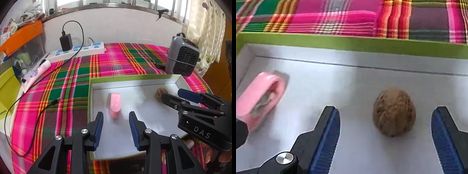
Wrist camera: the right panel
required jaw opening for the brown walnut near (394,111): 2.6 centimetres.
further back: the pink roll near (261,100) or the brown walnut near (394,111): The pink roll.
